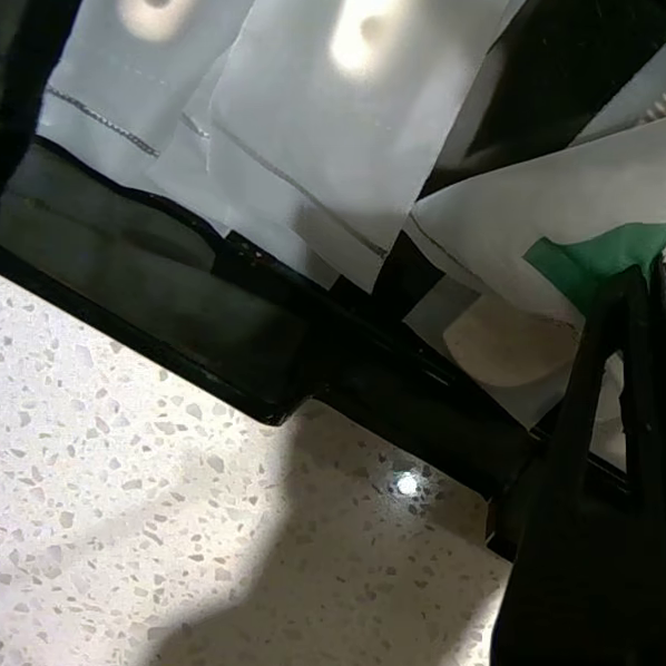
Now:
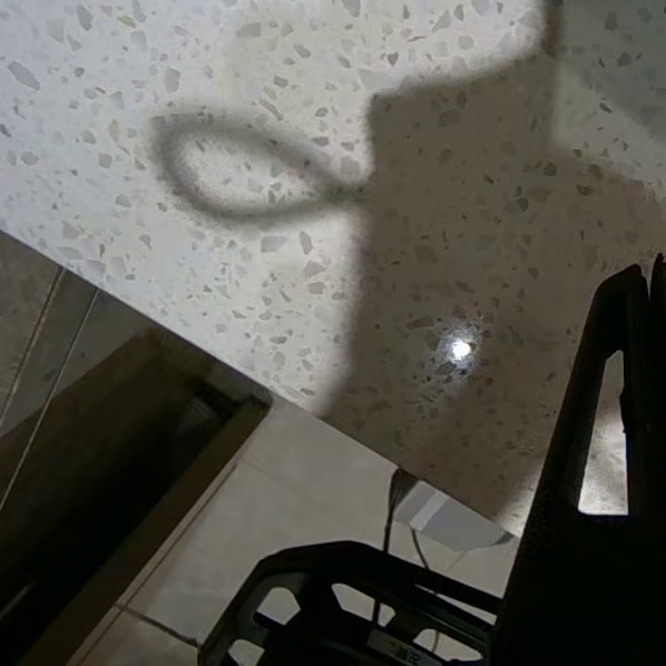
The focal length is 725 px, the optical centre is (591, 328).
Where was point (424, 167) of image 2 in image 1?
[286, 573]
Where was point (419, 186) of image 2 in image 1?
[282, 586]
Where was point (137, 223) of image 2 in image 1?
[35, 623]
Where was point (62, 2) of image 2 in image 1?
out of view
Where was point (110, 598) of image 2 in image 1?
out of view
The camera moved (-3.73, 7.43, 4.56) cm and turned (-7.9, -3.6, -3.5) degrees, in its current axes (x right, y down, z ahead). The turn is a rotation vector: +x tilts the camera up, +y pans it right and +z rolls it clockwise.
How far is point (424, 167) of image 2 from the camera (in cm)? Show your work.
Match in image 1: (286, 573)
Lens distortion: small
Without the rotation = (286, 573) rotated by (7.9, 3.6, 3.5) degrees = (337, 445)
Shift in y = 445 - 167 = 278 px
Pixels from centre = 445 - 328 = 117 px
Depth = (focal length × move down - pixels from centre × move ahead) / shift = (725 × 7.43 - 117 × 4.56) / 278 = (5386.75 - 533.52) / 278 = 4853.23 / 278 = 17.5 cm
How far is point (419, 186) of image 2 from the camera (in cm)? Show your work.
Match in image 1: (282, 586)
Lens distortion: small
Without the rotation = (282, 586) rotated by (7.9, 3.6, 3.5) degrees = (333, 457)
Shift in y = 457 - 186 = 271 px
Pixels from centre = 457 - 328 = 129 px
Depth = (focal length × move down - pixels from centre × move ahead) / shift = (725 × 7.43 - 129 × 4.56) / 271 = (5386.75 - 588.24) / 271 = 4798.51 / 271 = 17.7 cm
